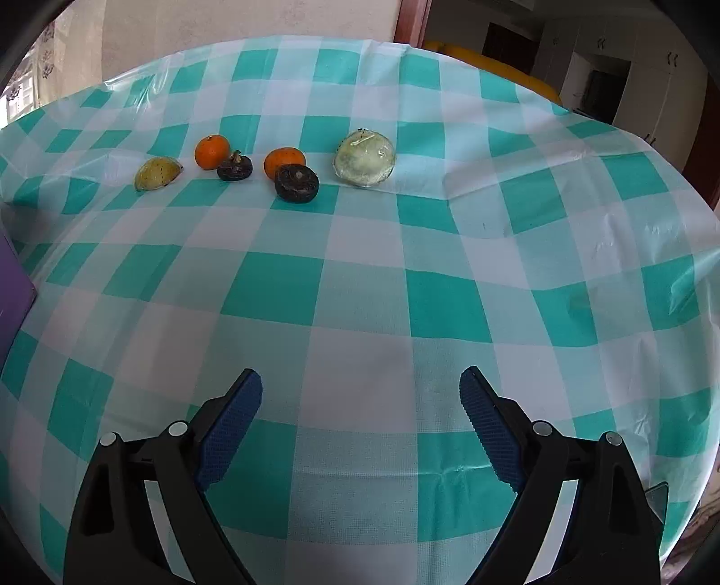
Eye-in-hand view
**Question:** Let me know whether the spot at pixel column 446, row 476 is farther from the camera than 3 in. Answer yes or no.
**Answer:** yes

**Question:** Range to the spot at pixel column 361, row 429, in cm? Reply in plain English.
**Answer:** The depth of the spot at pixel column 361, row 429 is 12.1 cm.

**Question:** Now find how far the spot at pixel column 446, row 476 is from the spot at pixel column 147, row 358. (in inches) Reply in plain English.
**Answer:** As the crow flies, the spot at pixel column 147, row 358 to the spot at pixel column 446, row 476 is 6.8 in.

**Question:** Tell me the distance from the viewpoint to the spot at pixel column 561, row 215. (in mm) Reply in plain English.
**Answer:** From the viewpoint of this photo, the spot at pixel column 561, row 215 is 188 mm away.

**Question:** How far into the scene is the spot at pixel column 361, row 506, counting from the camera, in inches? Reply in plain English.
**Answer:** From where the picture was taken, the spot at pixel column 361, row 506 is about 3.8 in away.

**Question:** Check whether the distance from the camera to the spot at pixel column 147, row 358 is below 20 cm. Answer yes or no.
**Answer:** yes

